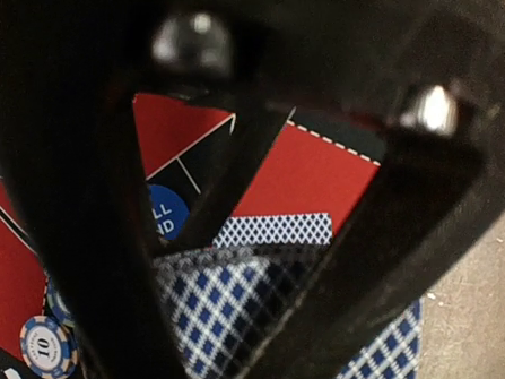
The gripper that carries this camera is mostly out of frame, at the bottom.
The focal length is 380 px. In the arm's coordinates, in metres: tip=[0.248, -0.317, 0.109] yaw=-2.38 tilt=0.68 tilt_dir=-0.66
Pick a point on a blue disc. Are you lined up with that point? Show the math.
Blue disc: pixel (171, 212)
Spot straight below the gripper: (274, 376)
Offset right in the picture ≈ -0.067 m
Offset up in the picture ≈ 0.060 m
Picture right, in the arm's axes = (cos(yaw), sin(yaw)) = (cos(-2.38), sin(-2.38)) = (-0.724, -0.690)
Picture up, in the arm's axes = (-sin(yaw), cos(yaw)) = (0.690, -0.724)
Move = offset right * picture right + offset up * picture up = -0.067 * (-0.724, -0.690) + 0.060 * (0.690, -0.724) = (0.090, 0.003) m
Target = tip + move = (0.248, -0.317) + (0.090, 0.003) = (0.338, -0.314) m
Distance to move = sqrt(0.090^2 + 0.003^2) = 0.090 m
Lined up (within 0.02 m)? 0.090 >= 0.02, so no
